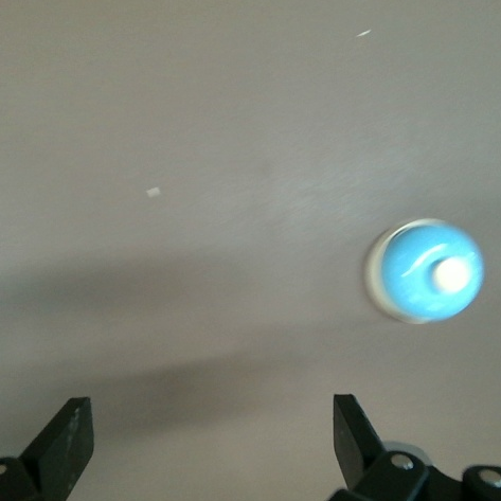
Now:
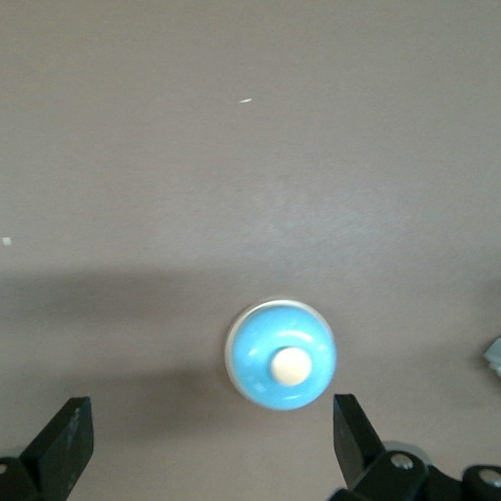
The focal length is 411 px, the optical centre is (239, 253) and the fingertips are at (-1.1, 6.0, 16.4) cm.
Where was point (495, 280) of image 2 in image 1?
out of view
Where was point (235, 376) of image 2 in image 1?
[388, 295]
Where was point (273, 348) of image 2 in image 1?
[429, 262]
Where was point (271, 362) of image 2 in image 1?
[432, 274]
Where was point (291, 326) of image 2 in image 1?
[442, 241]
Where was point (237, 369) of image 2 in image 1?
[391, 287]
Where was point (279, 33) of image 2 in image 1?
out of view
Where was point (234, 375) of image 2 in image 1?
[387, 294]
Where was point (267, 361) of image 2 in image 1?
[426, 275]
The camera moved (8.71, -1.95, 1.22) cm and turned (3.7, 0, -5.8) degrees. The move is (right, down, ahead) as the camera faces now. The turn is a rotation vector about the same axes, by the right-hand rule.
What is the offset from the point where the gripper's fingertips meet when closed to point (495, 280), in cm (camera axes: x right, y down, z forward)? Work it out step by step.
Match in image 1: out of view, so can't triangulate
Depth ≈ 26.3 cm
Right of the camera = (x - centre x) * depth / focal length = (495 - 239) * 26.3 / 411 = 16.4 cm
Down from the camera = (y - centre y) * depth / focal length = (280 - 253) * 26.3 / 411 = 1.7 cm
Offset = (right, down, depth) - fingertips = (16.4, 1.7, 26.3) - (-1.1, 6.0, 16.4) = (17.5, -4.3, 9.9) cm
Would the fingertips close on that exact spot? no
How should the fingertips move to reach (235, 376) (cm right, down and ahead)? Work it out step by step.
Match in image 1: (388, 295)
Lens distortion: small
With the camera's turn undone = (388, 295) rotated by (-3.7, 0, 5.8) degrees = (383, 337)
Disparity in x = 383 - 235 = 148 px
Pixels from centre = 383 - 239 = 144 px
Depth = (focal length * move right - pixels from centre * move ahead) / disparity = (411 * 8.71 - 144 * 1.22) / 148 = (3579.81 - 175.68) / 148 = 3404.13 / 148 = 23.0 cm
Right of the camera = (x - centre x) * depth / focal length = (235 - 239) * 23.0 / 411 = -0.2 cm
Down from the camera = (y - centre y) * depth / focal length = (376 - 253) * 23.0 / 411 = 6.9 cm
Offset = (right, down, depth) - fingertips = (-0.2, 6.9, 23.0) - (-1.1, 6.0, 16.4) = (0.9, 0.9, 6.6) cm
Would the fingertips close on that exact spot? no
